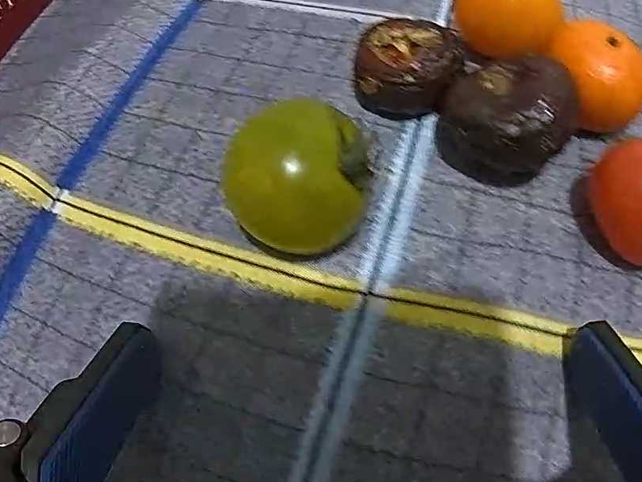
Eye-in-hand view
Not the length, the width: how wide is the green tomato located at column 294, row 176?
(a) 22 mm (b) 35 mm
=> b
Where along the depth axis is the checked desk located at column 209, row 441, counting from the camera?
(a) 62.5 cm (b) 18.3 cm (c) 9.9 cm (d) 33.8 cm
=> c
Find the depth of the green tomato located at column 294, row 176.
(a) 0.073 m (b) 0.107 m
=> b
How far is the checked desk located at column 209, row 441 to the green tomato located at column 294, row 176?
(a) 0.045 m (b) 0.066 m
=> b
